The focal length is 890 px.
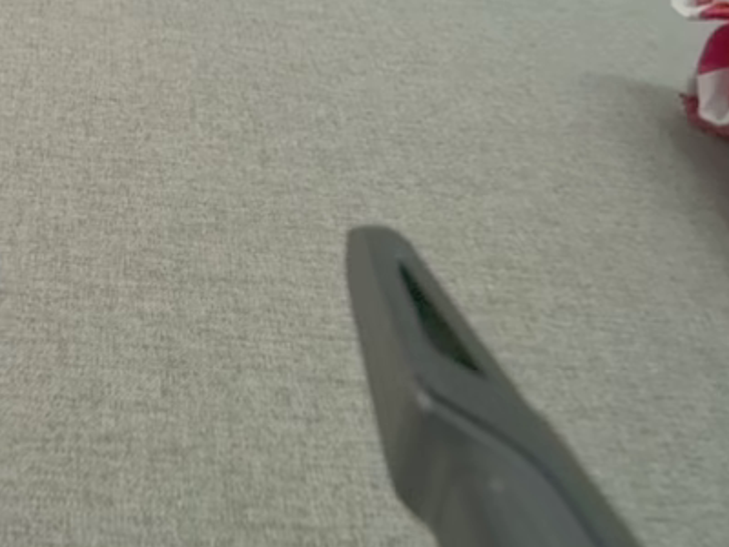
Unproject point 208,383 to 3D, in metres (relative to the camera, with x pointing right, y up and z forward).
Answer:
(-0.034, -0.024, 0.196)

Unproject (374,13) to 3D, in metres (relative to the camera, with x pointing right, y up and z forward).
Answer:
(0.004, 0.102, 0.351)

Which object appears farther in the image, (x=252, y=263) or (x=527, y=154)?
(x=527, y=154)

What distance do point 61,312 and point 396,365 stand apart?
0.427 feet

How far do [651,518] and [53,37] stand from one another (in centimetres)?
21.6

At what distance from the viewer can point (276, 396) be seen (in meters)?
0.200

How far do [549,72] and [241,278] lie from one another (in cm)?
17.9

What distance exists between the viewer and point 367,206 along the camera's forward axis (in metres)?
0.255

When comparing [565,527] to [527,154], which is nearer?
[565,527]

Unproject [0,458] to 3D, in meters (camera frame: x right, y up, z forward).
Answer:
(-0.070, -0.037, 0.169)

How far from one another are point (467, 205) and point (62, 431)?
0.452ft

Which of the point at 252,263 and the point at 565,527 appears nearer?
the point at 565,527

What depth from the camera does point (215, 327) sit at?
207 millimetres

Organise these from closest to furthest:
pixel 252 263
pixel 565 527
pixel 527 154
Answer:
pixel 565 527, pixel 252 263, pixel 527 154

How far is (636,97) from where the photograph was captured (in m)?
0.350

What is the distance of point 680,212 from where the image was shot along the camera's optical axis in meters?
0.297

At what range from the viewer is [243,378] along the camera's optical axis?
0.201 meters

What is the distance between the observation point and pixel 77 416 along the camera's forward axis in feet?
0.594

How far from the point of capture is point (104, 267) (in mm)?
210

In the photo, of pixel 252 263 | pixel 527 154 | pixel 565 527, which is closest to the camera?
pixel 565 527

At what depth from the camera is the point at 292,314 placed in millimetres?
218

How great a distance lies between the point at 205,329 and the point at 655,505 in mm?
105

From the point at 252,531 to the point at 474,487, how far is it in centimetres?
11.1
